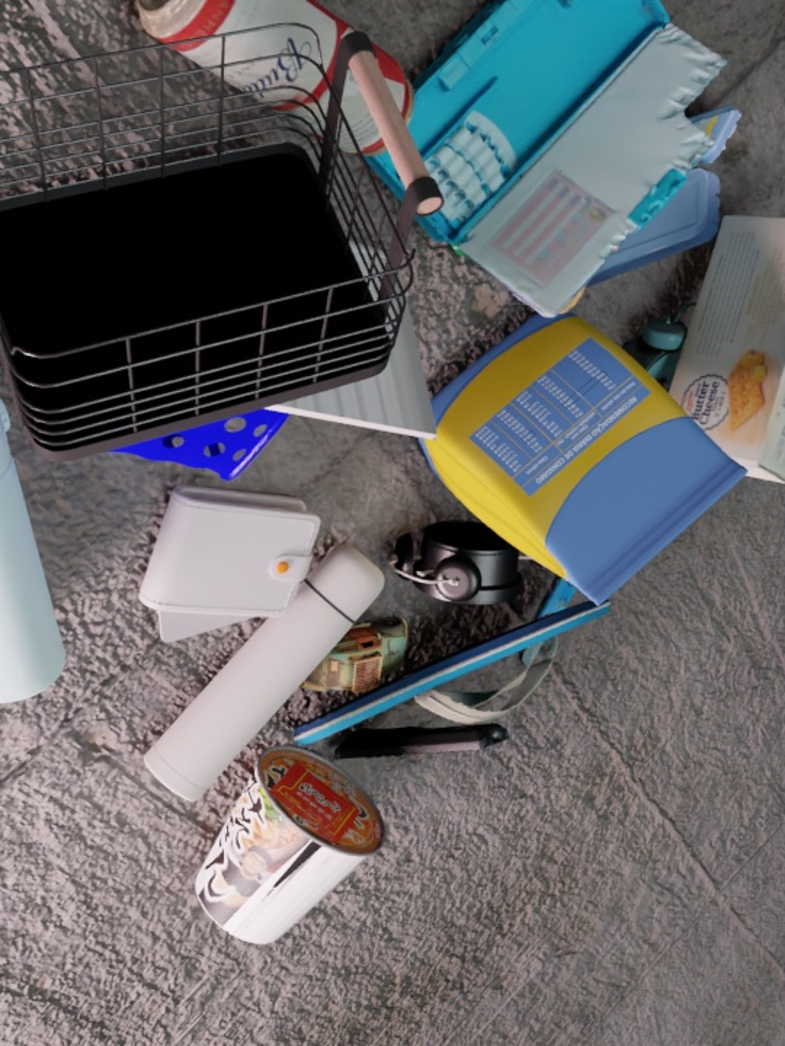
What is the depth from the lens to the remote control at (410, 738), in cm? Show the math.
Edges: (337, 744), (508, 736)
True size across the view ≈ 14.3 cm
Apparent size = √((508 - 337)² + (744 - 736)²) = 171 px
Focal length ≈ 1330 px
Depth = focal length · true size / apparent size = 1330 · 14.3 / 171 = 111.2 cm
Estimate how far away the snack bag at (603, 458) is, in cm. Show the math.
Edges: (474, 362), (659, 551)
True size across the view ≈ 19.9 cm
Apparent size = √((659 - 474)² + (551 - 362)²) = 264 px
Depth = focal length · true size / apparent size = 1330 · 19.9 / 264 = 100.3 cm
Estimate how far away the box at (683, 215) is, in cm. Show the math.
Edges: (725, 105), (616, 275)
True size across the view ≈ 15.7 cm
Apparent size = √((725 - 616)² + (275 - 105)²) = 202 px
Depth = focal length · true size / apparent size = 1330 · 15.7 / 202 = 103.4 cm
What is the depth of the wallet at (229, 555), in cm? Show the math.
Edges: (148, 563), (311, 563)
True size across the view ≈ 11.8 cm
Apparent size = 311 - 148 = 163 px
Depth = focal length · true size / apparent size = 1330 · 11.8 / 163 = 96.3 cm
